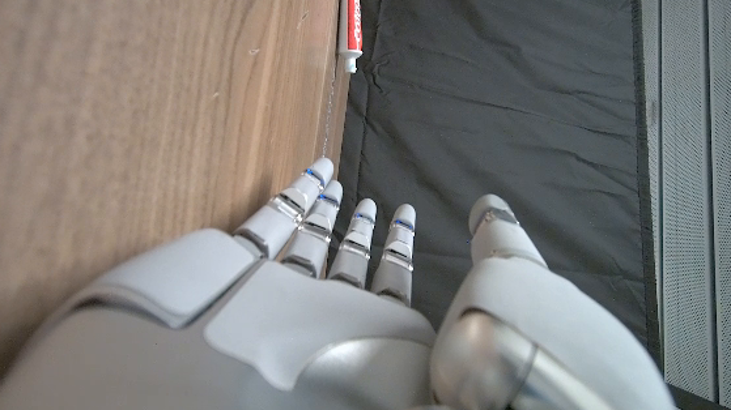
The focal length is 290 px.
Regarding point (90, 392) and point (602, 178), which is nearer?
point (90, 392)

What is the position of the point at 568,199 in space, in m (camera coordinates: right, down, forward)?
(0.365, -0.009, 0.528)

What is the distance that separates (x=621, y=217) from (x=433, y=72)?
16.84 inches

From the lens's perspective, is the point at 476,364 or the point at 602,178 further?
the point at 602,178

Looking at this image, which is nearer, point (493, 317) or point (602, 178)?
point (493, 317)

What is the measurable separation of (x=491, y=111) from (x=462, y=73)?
0.262 feet

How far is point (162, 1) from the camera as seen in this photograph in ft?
0.207

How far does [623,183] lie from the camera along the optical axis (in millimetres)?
547

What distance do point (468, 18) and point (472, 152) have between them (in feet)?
0.725

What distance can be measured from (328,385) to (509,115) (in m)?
0.568

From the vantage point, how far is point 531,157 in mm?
525

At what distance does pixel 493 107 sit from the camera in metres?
0.522

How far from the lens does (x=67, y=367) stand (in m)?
0.045

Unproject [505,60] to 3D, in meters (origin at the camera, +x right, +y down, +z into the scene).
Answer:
(0.251, -0.239, 0.531)

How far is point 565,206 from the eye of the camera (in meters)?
0.527

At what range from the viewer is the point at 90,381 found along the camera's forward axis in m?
0.045

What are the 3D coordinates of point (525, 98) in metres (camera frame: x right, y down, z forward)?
(0.286, -0.177, 0.530)

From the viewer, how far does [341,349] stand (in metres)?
0.058

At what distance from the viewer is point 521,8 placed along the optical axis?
54.2 cm

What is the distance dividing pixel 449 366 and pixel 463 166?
0.487 metres

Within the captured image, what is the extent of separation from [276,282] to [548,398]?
57 mm
